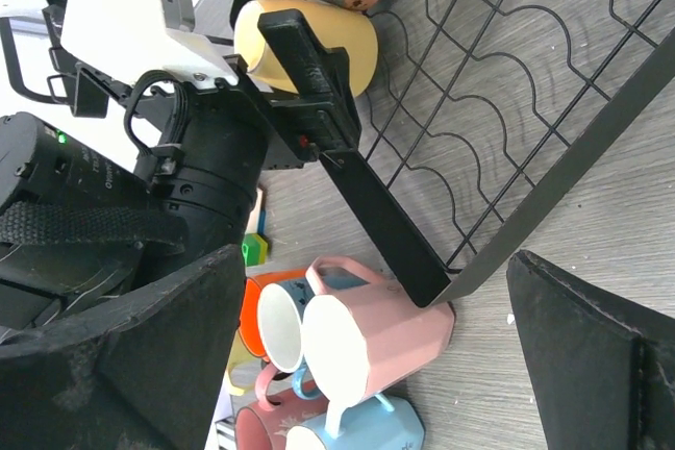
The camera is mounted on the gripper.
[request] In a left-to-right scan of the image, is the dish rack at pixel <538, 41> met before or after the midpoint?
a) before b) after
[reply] b
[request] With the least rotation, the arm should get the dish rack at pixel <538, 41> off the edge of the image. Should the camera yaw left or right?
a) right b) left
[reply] b
